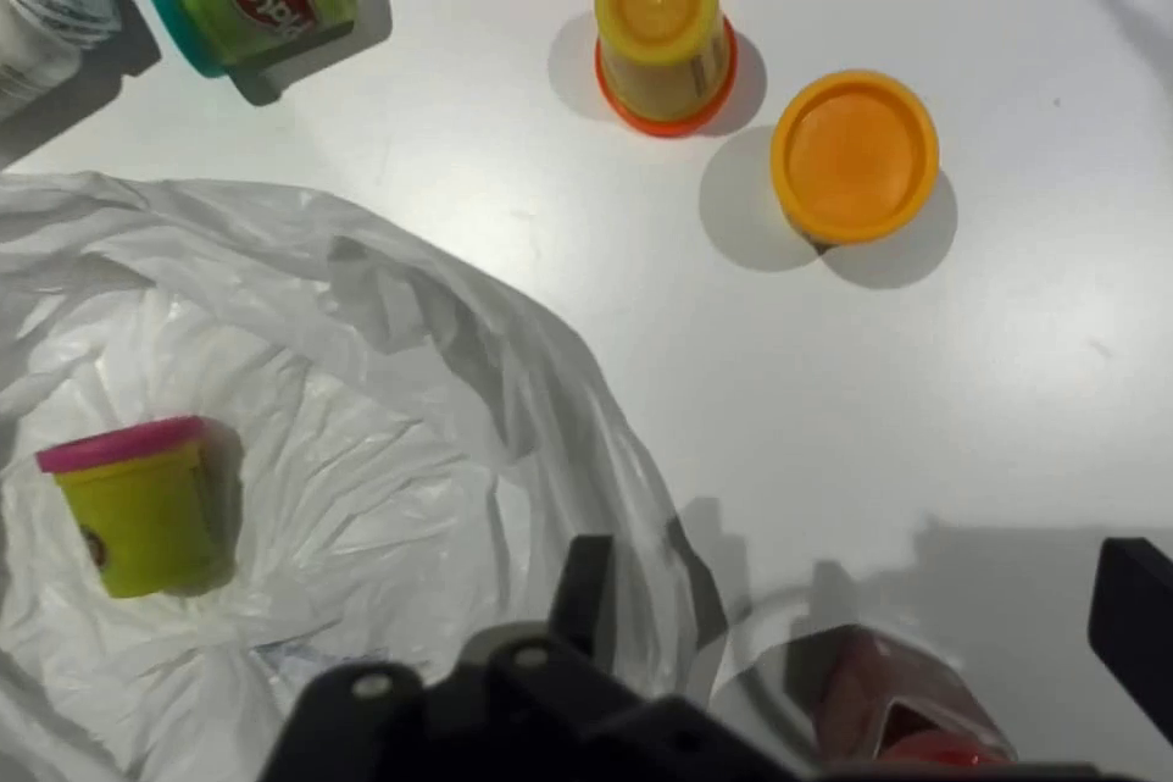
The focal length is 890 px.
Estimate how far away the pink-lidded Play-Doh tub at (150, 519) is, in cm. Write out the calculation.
Real span ≈ 5.7 cm
Edge pixels: (119, 430), (161, 592)
Apparent span = sqrt((161 - 119)^2 + (592 - 430)^2) = 167 px
Distance from the camera = focal length * real span / apparent span = 890 * 5.7 / 167 = 30.4 cm
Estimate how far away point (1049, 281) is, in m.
0.327
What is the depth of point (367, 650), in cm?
33.9
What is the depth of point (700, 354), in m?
0.334
